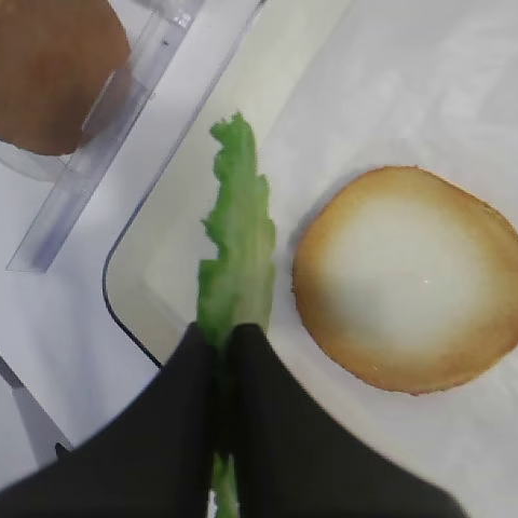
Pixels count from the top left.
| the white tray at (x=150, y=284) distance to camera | 30.8cm |
